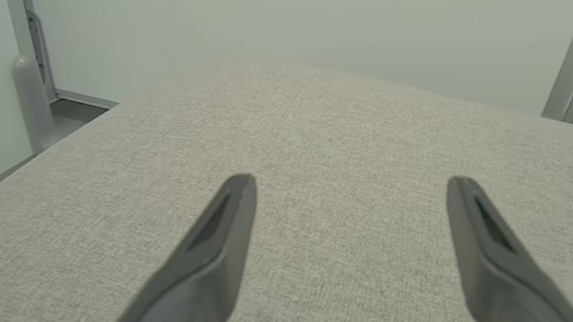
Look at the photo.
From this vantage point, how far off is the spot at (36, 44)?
Approximately 98.4 centimeters.
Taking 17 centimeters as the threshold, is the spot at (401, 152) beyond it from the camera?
Yes.
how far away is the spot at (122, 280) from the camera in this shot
The spot at (122, 280) sits about 24.5 centimeters away.
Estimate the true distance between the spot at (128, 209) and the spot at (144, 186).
Straight line: 2.4 centimeters.
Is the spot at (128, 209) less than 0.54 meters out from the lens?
Yes.
